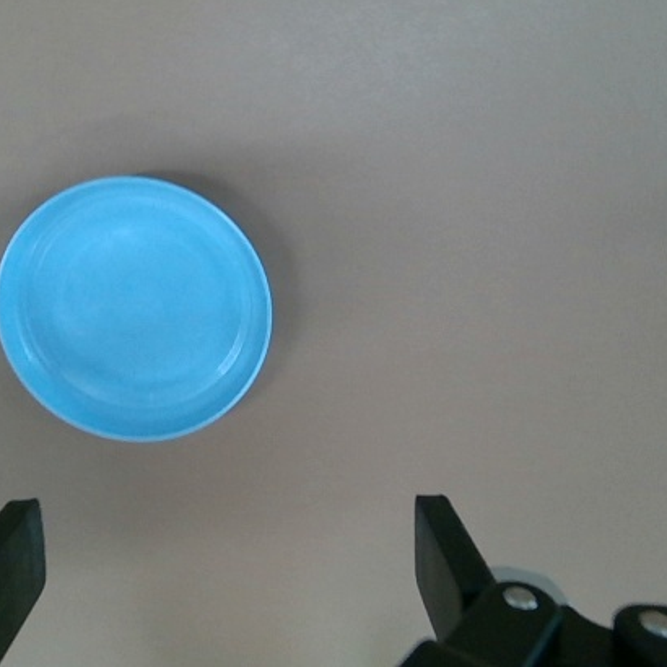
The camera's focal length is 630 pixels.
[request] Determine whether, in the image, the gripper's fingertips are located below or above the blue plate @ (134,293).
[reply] below
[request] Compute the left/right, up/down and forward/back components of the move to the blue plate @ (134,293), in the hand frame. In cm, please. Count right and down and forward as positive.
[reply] [-8.7, -1.4, +30.8]
